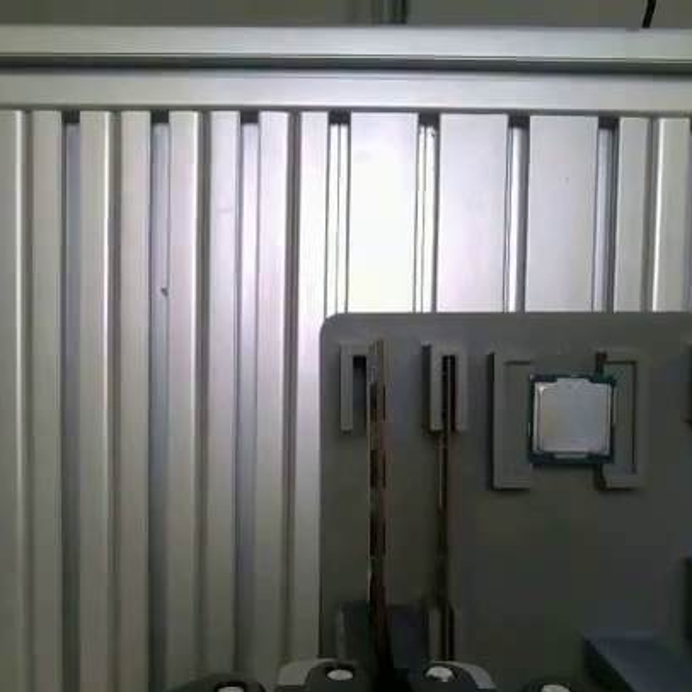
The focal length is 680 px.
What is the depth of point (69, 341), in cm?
30.1
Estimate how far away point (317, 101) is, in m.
0.29
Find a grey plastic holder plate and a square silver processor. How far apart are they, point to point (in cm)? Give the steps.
Grey plastic holder plate: pixel (566, 554), depth ≈ 29.4 cm
Square silver processor: pixel (573, 408), depth ≈ 27.9 cm
Offset in the image plane ≈ 6.4 cm
Depth offset = 29.4 - 27.9 = 1.5 cm
Straight-line distance = √(offset in the image plane² + depth offset²) = √(6.4² + 1.5²) = 6.6 cm
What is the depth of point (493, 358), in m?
0.28
